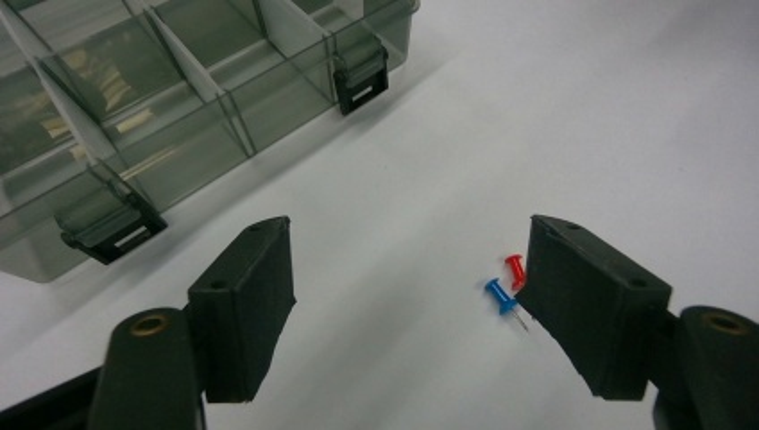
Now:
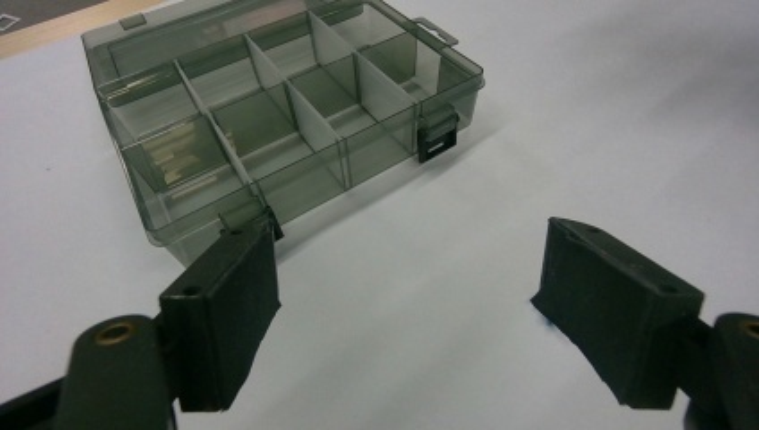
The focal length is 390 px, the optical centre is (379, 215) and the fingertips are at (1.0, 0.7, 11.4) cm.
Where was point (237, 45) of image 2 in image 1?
out of view
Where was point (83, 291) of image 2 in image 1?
out of view
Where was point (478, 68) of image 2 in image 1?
out of view
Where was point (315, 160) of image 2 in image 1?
[190, 125]
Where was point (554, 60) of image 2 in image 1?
out of view
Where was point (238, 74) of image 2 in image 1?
[99, 4]
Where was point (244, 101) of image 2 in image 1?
[104, 42]
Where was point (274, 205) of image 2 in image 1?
[149, 187]
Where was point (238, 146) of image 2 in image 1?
[95, 107]
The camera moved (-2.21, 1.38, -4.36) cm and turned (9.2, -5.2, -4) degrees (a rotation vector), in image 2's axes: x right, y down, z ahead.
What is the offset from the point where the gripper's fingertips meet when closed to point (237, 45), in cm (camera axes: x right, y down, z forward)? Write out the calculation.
Match in image 1: out of view, so can't triangulate
Depth: about 26.0 cm
Right of the camera = (x - centre x) * depth / focal length = (237 - 379) * 26.0 / 390 = -9.5 cm
Down from the camera = (y - centre y) * depth / focal length = (45 - 215) * 26.0 / 390 = -11.3 cm
From the fingertips = (right, down, depth) - fingertips = (-9.5, -11.3, 26.0) - (1.0, 0.7, 11.4) = (-10.5, -12.0, 14.6) cm
Between the fingers? no
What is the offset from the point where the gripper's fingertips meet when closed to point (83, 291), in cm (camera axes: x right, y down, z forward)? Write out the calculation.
Match in image 1: out of view, so can't triangulate
Depth: about 20.0 cm
Right of the camera: about -15.4 cm
Down from the camera: about 3.9 cm
From the fingertips = (right, down, depth) - fingertips = (-15.4, 3.9, 20.0) - (1.0, 0.7, 11.4) = (-16.4, 3.2, 8.6) cm
Between the fingers? no
